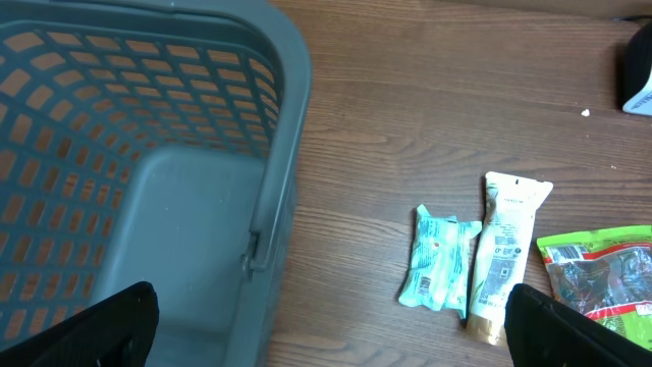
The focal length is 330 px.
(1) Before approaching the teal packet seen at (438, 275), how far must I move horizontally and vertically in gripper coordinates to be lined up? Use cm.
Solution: 13.5 centimeters right, 20.4 centimeters down
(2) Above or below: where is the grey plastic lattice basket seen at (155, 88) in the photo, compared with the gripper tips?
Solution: above
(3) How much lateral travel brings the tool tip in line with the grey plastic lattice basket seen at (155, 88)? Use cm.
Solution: 16.8 centimeters left
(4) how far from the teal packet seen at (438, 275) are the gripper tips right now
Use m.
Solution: about 0.344 meters
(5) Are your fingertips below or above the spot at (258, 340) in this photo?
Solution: above
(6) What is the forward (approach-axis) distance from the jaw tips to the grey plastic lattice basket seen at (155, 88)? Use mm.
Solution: about 258 millimeters
